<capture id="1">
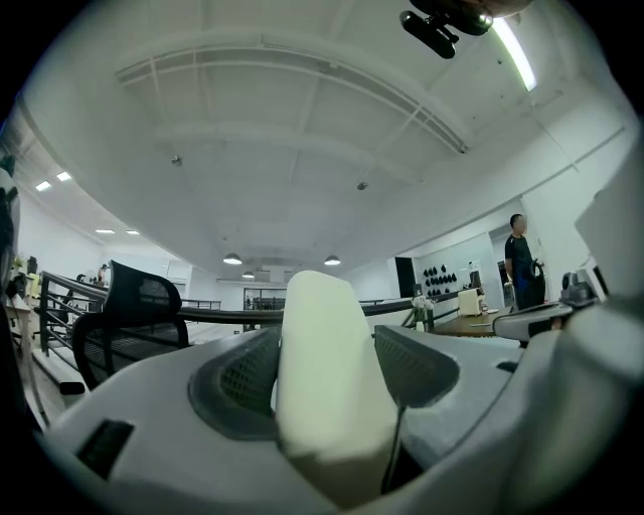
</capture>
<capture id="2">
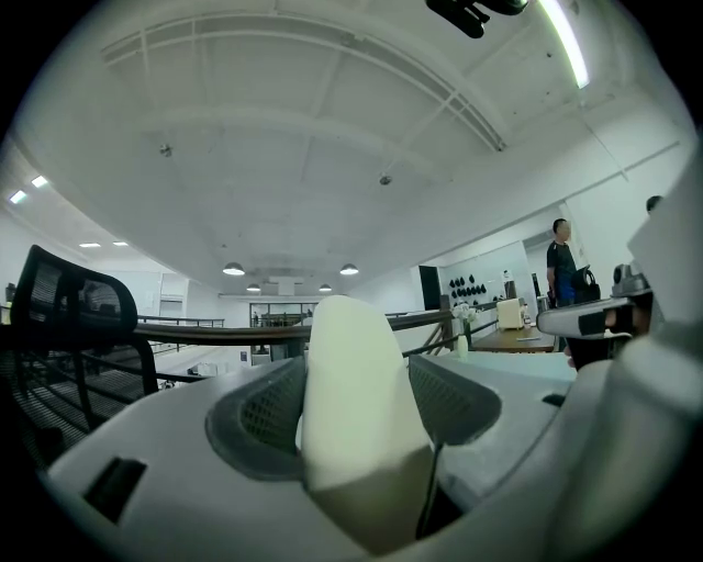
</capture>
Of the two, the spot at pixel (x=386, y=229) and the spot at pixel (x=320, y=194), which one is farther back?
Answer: The spot at pixel (x=386, y=229)
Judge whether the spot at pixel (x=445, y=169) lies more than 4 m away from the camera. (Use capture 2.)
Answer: No
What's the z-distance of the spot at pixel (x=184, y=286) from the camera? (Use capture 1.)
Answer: Approximately 3.93 m
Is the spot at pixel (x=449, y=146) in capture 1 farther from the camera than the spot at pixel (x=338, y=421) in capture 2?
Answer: Yes
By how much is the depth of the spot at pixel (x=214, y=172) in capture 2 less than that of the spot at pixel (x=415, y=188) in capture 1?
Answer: 1.06 m
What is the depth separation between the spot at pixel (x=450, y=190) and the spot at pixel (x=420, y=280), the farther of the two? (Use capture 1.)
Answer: Approximately 2.37 m
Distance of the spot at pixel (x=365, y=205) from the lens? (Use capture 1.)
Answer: Approximately 3.76 m
